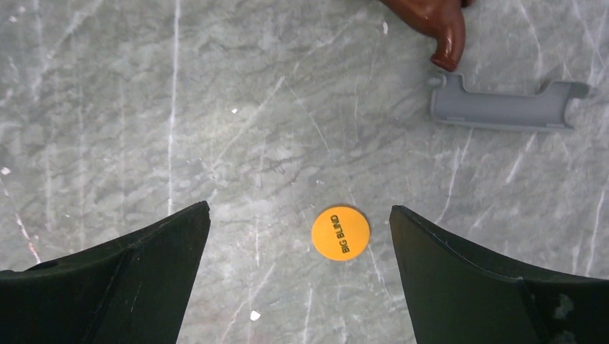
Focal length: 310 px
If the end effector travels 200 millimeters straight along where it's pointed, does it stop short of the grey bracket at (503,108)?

No

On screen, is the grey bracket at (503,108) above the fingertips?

Yes

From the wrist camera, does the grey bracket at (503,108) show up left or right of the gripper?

Right

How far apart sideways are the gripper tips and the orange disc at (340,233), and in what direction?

30 millimeters right

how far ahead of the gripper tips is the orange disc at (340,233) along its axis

Approximately 45 millimeters

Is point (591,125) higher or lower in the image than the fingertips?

Higher

